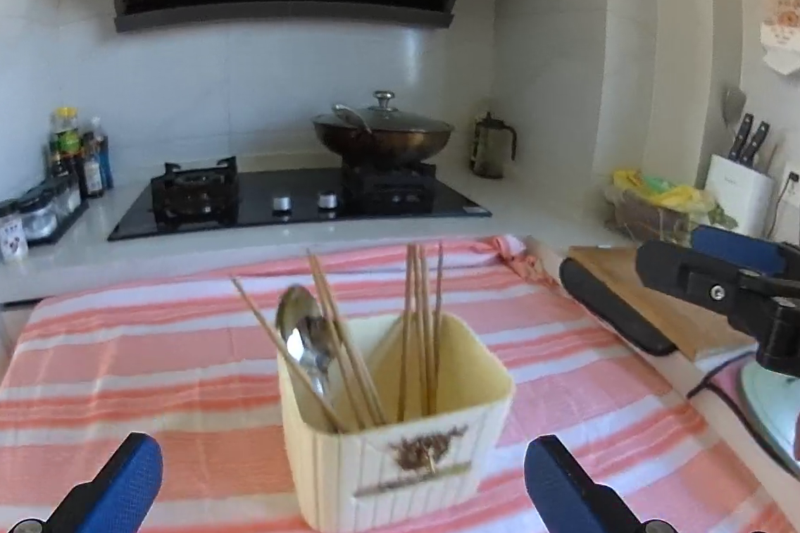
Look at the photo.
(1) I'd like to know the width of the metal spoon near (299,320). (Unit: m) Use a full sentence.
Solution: The real width of the metal spoon near (299,320) is roughly 0.036 metres.
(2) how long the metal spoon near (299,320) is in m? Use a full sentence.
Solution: The maximum extent of the metal spoon near (299,320) is roughly 0.077 metres.
